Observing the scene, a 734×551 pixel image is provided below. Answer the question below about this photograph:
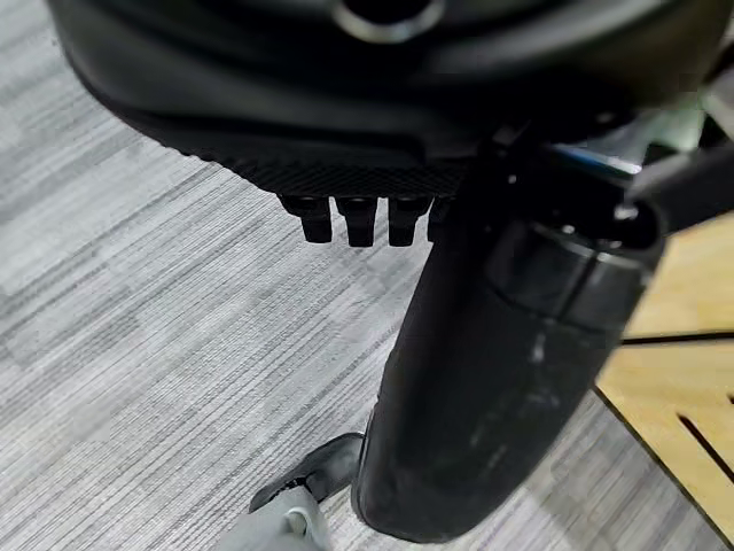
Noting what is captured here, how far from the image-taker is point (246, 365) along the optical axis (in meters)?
0.564

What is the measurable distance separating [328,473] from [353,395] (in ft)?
0.390

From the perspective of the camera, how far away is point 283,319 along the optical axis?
0.587 metres

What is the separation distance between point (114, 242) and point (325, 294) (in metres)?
0.365

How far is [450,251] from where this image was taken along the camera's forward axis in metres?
0.060

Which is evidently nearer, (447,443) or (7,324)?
(447,443)

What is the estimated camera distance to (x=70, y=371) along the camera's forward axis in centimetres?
53.4

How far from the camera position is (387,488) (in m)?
0.086

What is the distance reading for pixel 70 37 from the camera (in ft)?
0.145

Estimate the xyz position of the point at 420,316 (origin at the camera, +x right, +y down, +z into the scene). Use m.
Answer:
(0.007, 0.005, 0.068)

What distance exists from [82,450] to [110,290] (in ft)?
0.795

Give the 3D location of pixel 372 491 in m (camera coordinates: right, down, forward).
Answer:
(-0.003, 0.052, 0.090)

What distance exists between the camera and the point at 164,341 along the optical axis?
1.831ft

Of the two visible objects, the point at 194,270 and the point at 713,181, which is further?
the point at 194,270

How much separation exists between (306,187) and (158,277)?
2.023 feet

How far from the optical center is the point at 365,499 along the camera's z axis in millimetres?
93

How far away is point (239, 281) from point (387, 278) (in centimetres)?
25.5

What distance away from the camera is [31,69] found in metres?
0.641

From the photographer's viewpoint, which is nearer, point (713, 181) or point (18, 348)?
point (713, 181)

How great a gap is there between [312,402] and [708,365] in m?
0.513

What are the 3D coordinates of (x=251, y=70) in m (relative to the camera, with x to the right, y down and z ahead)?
(-0.017, -0.028, 0.045)
